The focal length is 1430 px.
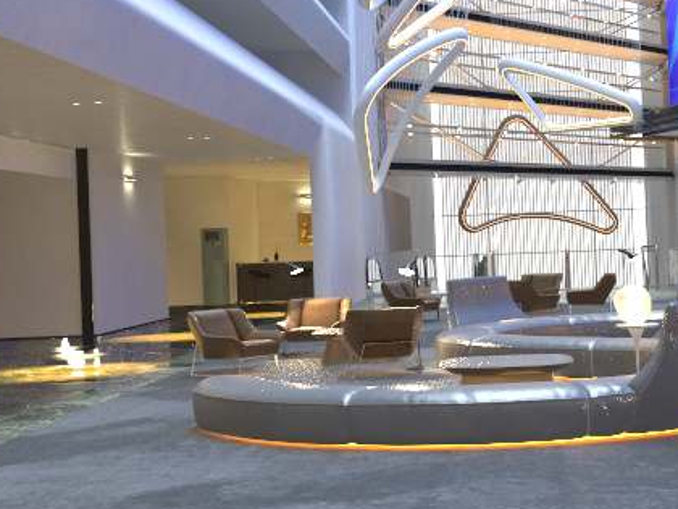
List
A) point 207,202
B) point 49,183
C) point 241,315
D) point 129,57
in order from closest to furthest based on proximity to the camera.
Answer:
point 129,57, point 241,315, point 49,183, point 207,202

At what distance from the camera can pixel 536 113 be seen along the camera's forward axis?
39458 millimetres

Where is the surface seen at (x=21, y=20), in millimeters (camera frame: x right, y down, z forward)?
(-2846, -2120, 13268)

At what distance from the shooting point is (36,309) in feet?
88.5

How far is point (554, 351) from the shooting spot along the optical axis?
14.6m

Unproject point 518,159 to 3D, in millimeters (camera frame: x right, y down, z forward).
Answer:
(6317, -3347, 49865)

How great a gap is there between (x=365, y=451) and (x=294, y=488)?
149 centimetres

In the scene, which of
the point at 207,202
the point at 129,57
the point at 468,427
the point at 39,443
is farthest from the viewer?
the point at 207,202

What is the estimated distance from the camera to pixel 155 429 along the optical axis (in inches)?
487

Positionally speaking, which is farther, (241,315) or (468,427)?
(241,315)

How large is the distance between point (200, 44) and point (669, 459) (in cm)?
1182

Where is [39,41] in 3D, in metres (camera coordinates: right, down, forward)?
(-2.82, -2.02, 13.89)

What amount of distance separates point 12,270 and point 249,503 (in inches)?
759

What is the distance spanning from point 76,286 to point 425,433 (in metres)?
17.5

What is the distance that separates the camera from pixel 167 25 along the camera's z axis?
58.0 feet

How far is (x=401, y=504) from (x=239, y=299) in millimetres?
31067

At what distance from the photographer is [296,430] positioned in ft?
35.2

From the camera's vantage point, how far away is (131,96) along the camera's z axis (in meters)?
18.3

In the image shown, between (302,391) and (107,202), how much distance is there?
17.5 m

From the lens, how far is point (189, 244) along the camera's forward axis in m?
39.4

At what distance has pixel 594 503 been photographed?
7.93 meters

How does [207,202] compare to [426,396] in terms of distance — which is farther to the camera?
[207,202]

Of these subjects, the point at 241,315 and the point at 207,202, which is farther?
the point at 207,202
